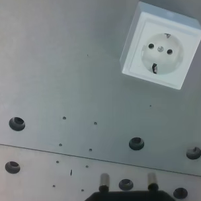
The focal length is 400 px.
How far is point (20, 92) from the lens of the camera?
0.45m

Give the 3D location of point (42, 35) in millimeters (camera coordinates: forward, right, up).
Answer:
(422, -60, 67)

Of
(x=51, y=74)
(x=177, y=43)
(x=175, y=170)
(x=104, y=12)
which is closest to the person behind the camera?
(x=177, y=43)

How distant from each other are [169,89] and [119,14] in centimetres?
9.7

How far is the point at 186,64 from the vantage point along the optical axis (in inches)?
14.79

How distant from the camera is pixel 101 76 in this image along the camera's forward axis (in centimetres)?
43.5

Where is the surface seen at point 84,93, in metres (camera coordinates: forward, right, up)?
(0.444, -0.018, 0.008)

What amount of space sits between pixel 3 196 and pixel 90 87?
18.5cm

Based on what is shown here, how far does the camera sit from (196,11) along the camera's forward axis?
404 mm

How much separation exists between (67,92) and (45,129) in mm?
53

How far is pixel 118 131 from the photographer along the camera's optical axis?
0.46 meters

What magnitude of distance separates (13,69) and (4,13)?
0.06 meters

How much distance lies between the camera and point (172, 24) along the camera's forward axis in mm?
364

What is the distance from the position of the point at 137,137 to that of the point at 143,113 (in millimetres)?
30

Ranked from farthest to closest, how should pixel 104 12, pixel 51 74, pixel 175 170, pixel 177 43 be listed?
pixel 175 170
pixel 51 74
pixel 104 12
pixel 177 43

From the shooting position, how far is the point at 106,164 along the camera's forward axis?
0.48m

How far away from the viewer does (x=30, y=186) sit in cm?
49.4

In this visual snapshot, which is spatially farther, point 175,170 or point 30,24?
point 175,170

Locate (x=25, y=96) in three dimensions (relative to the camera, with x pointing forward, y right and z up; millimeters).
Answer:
(450, -83, 4)

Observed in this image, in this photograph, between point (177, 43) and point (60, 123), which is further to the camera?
point (60, 123)

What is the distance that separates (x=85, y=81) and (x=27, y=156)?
4.68 inches

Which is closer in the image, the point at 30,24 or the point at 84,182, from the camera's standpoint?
the point at 30,24

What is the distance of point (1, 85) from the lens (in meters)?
0.45
